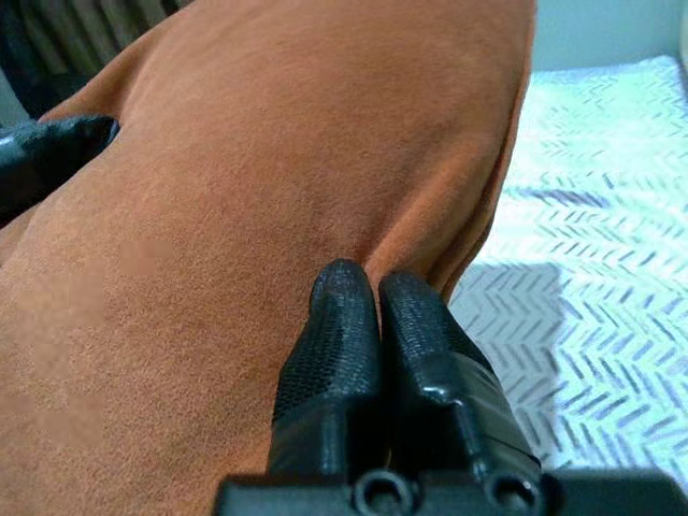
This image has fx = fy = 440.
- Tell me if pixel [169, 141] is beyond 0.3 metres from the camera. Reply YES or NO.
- NO
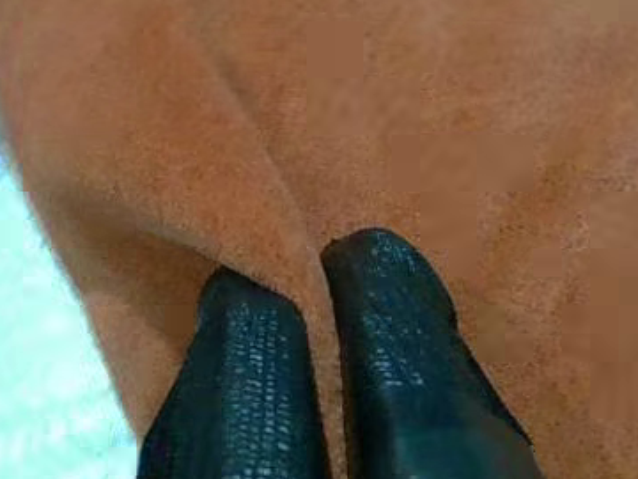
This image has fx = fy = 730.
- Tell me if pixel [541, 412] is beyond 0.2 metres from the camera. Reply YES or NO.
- NO
